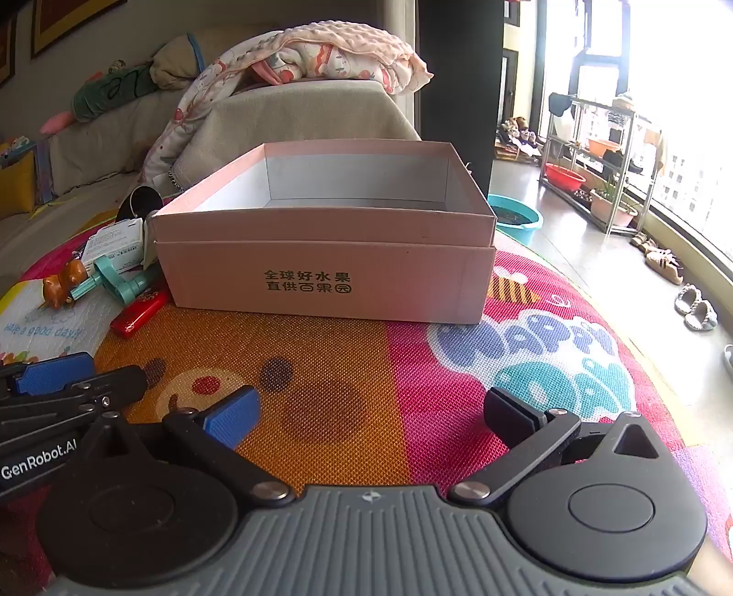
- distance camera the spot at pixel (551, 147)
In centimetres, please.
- 224.1 cm
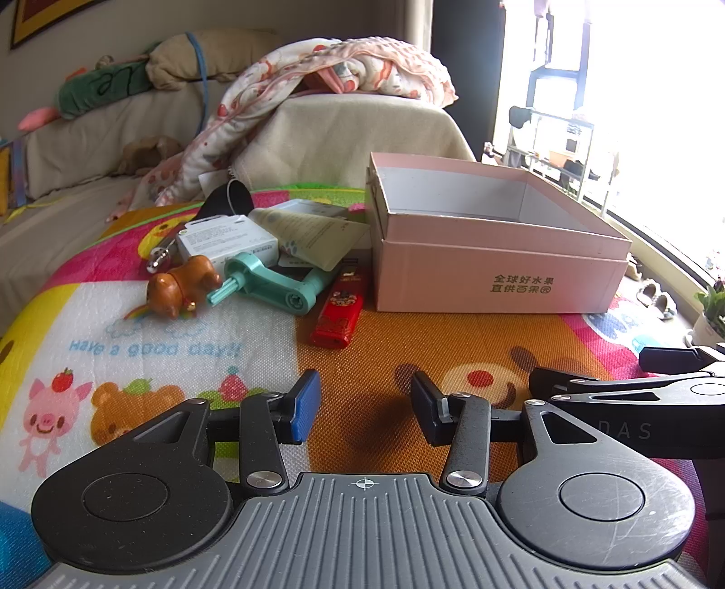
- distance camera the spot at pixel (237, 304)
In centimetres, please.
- 22.0 cm
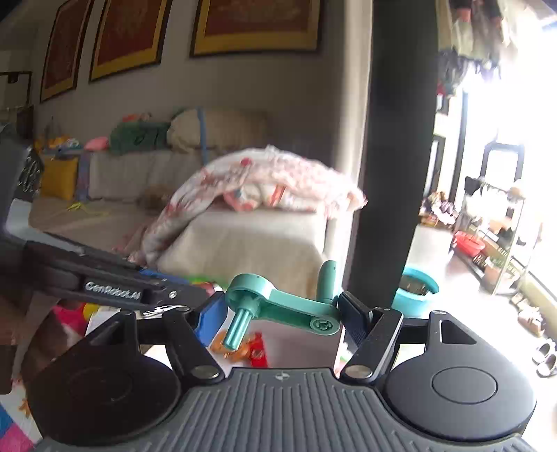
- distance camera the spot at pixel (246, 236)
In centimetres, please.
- 45.4 cm
